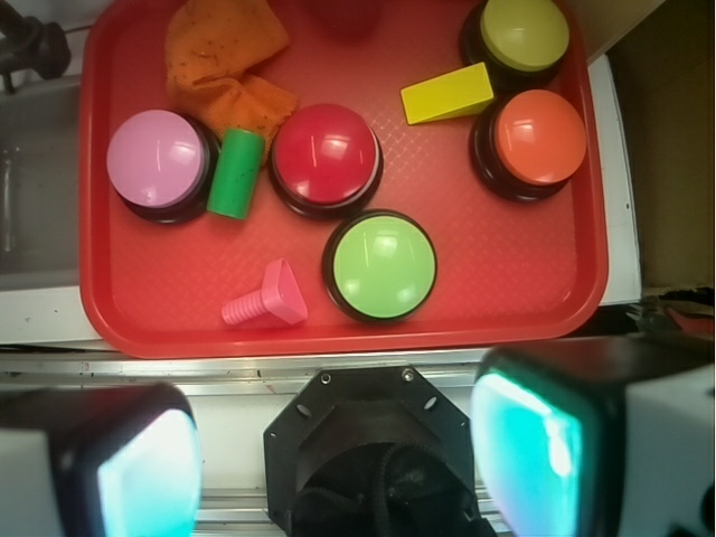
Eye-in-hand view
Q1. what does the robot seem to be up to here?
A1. maybe sorting or pressing buttons

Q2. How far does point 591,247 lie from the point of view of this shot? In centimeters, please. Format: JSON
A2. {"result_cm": 29.1}

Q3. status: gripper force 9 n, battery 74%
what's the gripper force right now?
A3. 9 n

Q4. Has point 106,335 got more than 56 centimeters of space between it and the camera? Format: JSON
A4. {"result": false}

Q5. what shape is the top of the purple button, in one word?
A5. round

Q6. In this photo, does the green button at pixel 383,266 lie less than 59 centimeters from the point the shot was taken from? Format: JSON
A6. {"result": true}

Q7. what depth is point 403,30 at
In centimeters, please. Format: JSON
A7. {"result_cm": 30.1}

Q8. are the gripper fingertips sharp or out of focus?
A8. blurry and out of focus

